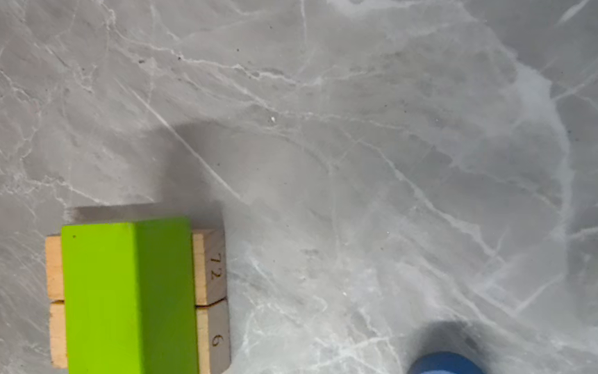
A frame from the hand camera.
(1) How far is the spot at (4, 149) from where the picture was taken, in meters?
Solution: 0.229
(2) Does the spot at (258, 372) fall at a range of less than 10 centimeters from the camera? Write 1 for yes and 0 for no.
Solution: 0
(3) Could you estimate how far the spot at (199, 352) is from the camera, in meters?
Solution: 0.173
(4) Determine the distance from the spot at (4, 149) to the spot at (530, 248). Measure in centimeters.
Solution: 22.8
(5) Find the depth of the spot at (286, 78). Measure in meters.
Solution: 0.174
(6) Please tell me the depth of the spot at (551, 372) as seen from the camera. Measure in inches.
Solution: 5.5
